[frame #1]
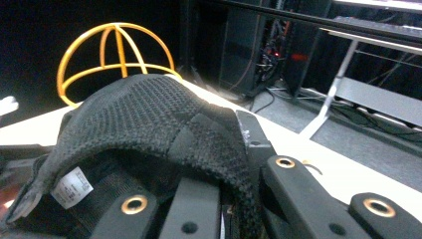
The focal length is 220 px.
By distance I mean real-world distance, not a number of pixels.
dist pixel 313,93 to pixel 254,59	0.8 m.
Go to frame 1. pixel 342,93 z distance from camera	1.5 m.
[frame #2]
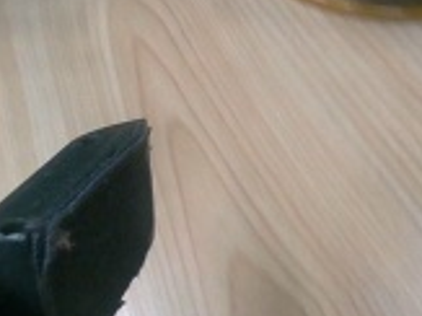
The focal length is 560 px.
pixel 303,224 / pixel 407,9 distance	0.1 m.
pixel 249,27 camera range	0.2 m.
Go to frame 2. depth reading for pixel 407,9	0.2 m.
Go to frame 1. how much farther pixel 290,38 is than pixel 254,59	0.3 m.
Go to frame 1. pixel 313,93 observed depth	2.1 m.
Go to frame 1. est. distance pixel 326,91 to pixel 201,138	2.2 m.
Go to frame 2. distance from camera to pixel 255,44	0.2 m.
